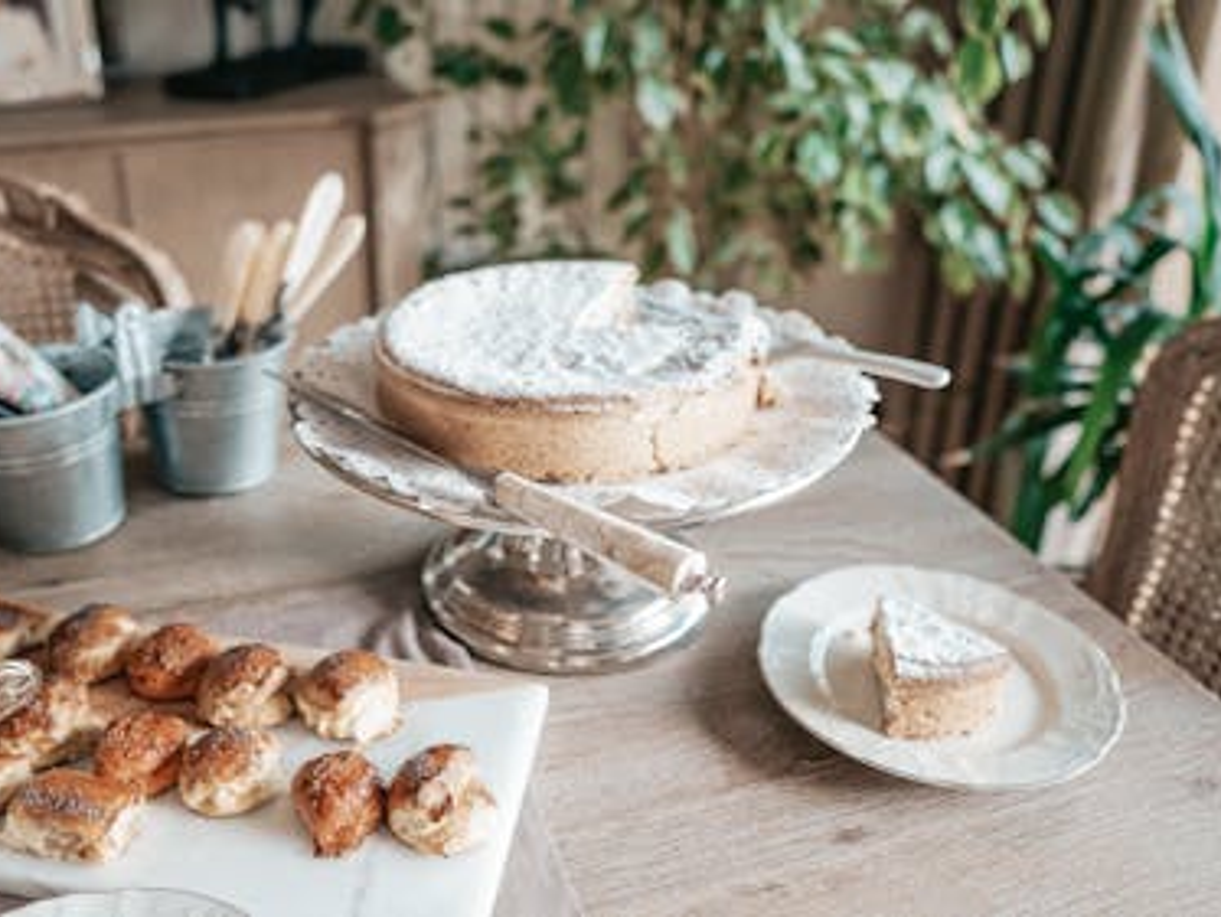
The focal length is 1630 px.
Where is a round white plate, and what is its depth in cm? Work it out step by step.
Location: (987, 758)
Opposite edges: (762, 637), (1121, 722)
Span in pixels = sqrt((1121 - 762)**2 + (722 - 637)**2) = 369 px
Physical span ~ 20.7 cm
Distance from the camera = focal length * physical span / span in pixels = 1630 * 20.7 / 369 = 91.4 cm
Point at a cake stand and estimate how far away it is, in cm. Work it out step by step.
Location: (553, 575)
Opposite edges: (305, 451), (853, 445)
Span in pixels = sqrt((853 - 305)**2 + (451 - 445)**2) = 548 px
Physical span ~ 33.0 cm
Distance from the camera = focal length * physical span / span in pixels = 1630 * 33.0 / 548 = 98.2 cm
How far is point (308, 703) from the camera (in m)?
0.864
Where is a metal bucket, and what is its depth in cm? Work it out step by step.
Location: (53, 465)
Opposite edges: (14, 549), (106, 354)
Span in pixels = sqrt((106 - 14)**2 + (549 - 354)**2) = 216 px
Physical span ~ 13.6 cm
Distance from the camera = focal length * physical span / span in pixels = 1630 * 13.6 / 216 = 102.6 cm
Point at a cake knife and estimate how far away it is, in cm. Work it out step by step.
Location: (550, 510)
Opposite edges: (269, 373), (723, 589)
Span in pixels = sqrt((723 - 269)**2 + (589 - 373)**2) = 503 px
Physical span ~ 25.6 cm
Distance from the camera = focal length * physical span / span in pixels = 1630 * 25.6 / 503 = 83.0 cm
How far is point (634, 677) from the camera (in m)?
0.945
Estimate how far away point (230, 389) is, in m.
1.075
